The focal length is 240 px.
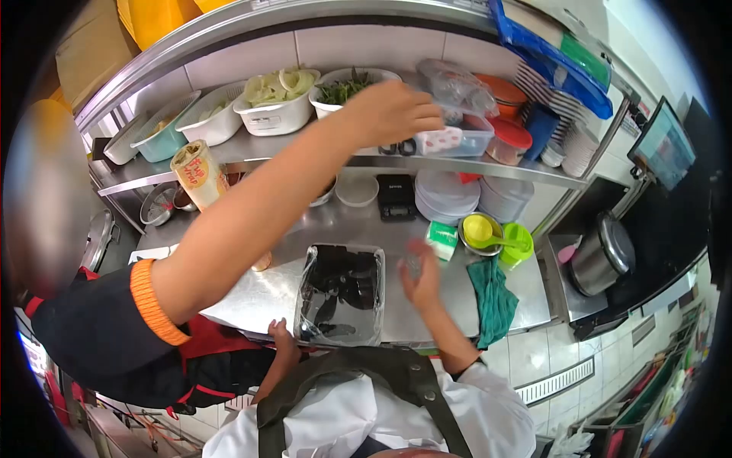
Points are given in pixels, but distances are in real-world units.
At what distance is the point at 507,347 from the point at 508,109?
148.2 centimetres

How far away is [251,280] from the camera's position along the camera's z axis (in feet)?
2.28

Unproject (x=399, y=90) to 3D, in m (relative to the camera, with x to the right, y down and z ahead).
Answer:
(0.038, -0.175, 0.255)

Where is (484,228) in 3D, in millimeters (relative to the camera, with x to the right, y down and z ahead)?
(391, -11, 728)

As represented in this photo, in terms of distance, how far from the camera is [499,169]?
714mm

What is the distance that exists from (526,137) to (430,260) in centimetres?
34.4

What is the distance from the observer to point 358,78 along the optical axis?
0.50 meters

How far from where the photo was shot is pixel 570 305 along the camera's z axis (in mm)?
938

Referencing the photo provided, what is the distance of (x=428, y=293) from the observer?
405mm

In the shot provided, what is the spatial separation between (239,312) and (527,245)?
942 mm

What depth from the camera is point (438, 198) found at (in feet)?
2.40

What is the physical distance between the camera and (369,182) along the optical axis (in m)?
0.84

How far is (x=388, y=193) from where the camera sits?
2.820 ft

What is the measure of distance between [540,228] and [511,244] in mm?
169

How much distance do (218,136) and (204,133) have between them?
39 millimetres

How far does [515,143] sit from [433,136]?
0.19 metres

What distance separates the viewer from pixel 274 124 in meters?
0.45

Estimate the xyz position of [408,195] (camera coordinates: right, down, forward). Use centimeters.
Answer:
(14.6, -12.8, 84.3)
